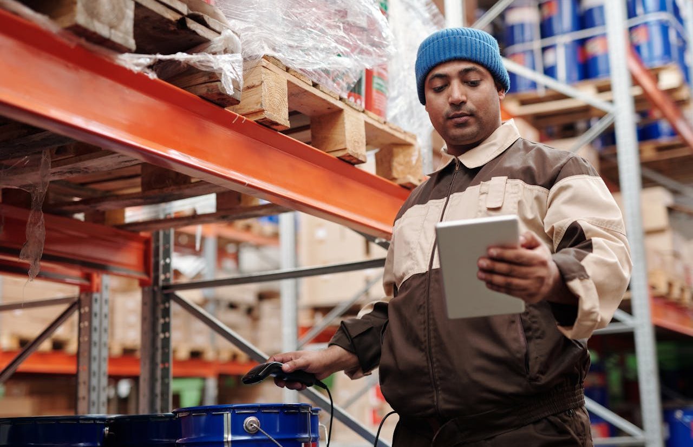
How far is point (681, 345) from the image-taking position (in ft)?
33.1

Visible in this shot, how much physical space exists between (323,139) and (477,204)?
0.74 meters

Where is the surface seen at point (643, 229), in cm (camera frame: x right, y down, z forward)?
(239, 5, 618)

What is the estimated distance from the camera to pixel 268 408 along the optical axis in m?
2.23

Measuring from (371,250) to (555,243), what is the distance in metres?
4.83

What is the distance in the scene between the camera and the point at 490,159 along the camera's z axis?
2201mm

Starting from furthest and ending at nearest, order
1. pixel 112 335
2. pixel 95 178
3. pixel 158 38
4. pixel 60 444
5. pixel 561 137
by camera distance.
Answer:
pixel 561 137
pixel 112 335
pixel 95 178
pixel 60 444
pixel 158 38

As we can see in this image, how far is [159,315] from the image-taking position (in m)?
3.93

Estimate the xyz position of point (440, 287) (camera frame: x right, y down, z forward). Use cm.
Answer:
(25, 17, 206)

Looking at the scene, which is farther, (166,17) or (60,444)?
(60,444)

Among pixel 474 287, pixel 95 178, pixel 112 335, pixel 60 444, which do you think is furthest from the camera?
pixel 112 335

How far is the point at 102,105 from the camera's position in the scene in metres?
1.76

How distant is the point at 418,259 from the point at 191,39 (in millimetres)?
862

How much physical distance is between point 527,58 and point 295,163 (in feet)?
15.9

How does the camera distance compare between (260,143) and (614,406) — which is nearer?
(260,143)

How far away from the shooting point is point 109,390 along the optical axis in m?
7.29

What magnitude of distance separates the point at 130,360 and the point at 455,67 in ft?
16.2

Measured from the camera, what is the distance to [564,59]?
664cm

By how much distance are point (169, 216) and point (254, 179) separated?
1.64 metres

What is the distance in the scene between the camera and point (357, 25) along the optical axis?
2.67 meters

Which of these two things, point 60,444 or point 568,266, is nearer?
point 568,266

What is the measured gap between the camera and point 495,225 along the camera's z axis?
1532mm

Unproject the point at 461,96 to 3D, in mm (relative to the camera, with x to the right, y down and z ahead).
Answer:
(332, -368, 2215)
